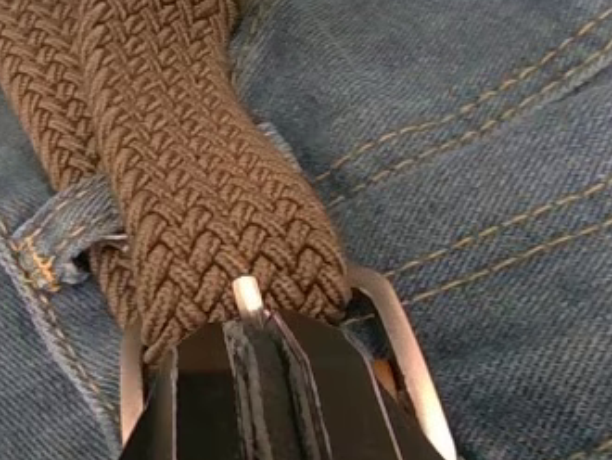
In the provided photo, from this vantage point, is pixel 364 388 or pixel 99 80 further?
pixel 99 80

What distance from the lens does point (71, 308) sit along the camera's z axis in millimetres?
112

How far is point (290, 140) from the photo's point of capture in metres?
0.138

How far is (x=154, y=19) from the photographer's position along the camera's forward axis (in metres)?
0.126

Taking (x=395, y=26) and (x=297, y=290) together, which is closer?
(x=297, y=290)

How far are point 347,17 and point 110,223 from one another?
0.075 m

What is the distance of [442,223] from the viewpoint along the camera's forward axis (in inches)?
4.55

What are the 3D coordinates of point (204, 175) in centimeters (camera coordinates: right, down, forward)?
(-1.5, -0.8, 10.8)

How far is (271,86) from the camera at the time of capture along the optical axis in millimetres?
146

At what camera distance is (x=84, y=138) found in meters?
0.125

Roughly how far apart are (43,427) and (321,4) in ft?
0.344

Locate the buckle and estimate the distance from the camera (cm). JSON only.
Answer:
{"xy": [410, 381], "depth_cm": 9.0}

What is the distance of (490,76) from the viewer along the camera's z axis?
5.49 inches

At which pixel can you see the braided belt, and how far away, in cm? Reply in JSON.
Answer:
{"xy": [191, 151], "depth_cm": 11.1}

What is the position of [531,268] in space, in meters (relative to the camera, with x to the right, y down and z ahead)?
(0.031, 0.005, 0.108)

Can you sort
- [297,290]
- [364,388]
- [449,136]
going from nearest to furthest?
[364,388] < [297,290] < [449,136]

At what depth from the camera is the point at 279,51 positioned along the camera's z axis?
152mm

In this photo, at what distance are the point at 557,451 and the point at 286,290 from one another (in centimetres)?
3.9

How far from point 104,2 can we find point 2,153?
3.5cm
